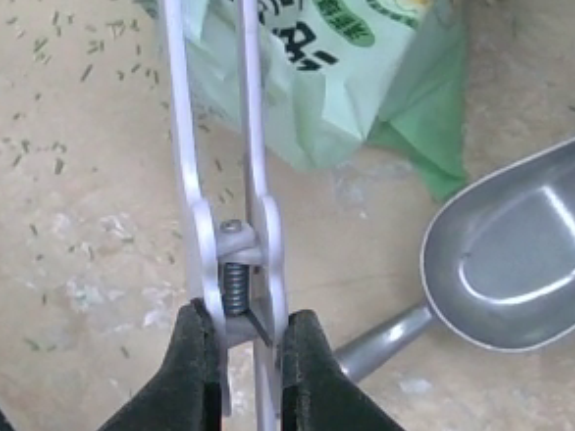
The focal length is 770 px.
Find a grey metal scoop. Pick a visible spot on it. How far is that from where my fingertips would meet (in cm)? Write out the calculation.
Where the fingertips would meet: at (256, 323), depth ≈ 15.0 cm
Grey metal scoop: at (552, 236), depth ≈ 38.2 cm
Ahead = object depth - fingertip depth = 38.2 - 15.0 = 23.2 cm
Right of the fingertips ≈ 14.5 cm
Down from the fingertips ≈ -1.8 cm
Straight-line distance = √(ahead² + right² + down²) = √(23.2² + 14.5² + (-1.8)²) = 27.4 cm
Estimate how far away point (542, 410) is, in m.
0.391
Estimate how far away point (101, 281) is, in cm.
44.7
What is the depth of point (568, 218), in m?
0.379
